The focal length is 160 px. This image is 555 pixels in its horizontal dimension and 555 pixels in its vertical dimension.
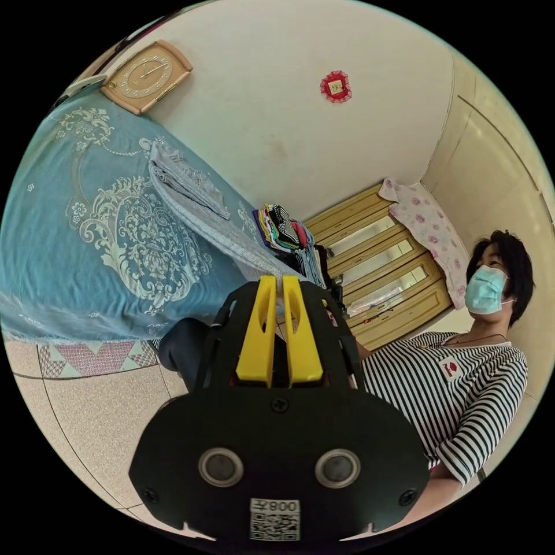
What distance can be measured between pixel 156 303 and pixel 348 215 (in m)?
2.180

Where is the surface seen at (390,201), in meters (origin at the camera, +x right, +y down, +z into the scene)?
(1.450, -1.043, 1.668)

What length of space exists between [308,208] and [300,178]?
21.91 inches

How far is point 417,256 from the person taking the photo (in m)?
1.545

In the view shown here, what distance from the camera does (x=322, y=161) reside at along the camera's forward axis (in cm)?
127.3

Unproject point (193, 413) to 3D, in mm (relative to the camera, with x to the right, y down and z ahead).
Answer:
(-31, 47, 42)

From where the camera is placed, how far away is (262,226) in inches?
53.19

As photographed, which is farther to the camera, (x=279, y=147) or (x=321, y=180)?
(x=321, y=180)

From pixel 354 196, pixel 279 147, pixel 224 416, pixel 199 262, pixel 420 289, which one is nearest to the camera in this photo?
pixel 224 416

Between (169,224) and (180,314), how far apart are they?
282mm

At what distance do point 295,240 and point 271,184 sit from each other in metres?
0.585

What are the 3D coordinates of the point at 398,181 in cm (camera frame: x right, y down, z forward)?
(192.4, -160.5, 188.9)

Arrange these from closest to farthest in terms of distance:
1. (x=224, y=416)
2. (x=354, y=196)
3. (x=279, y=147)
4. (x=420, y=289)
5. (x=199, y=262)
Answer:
(x=224, y=416), (x=199, y=262), (x=279, y=147), (x=420, y=289), (x=354, y=196)

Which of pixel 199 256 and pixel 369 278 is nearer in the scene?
pixel 199 256

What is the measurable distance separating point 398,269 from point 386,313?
55.2 cm

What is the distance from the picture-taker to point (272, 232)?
1.326 metres

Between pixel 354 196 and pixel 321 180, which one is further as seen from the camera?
pixel 354 196

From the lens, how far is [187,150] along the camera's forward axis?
2.286 ft

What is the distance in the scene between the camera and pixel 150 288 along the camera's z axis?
0.979ft

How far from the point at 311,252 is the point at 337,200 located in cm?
123.0

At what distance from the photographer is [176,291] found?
367 mm

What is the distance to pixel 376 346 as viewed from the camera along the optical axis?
1638 millimetres

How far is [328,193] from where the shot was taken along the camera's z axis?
1760 millimetres
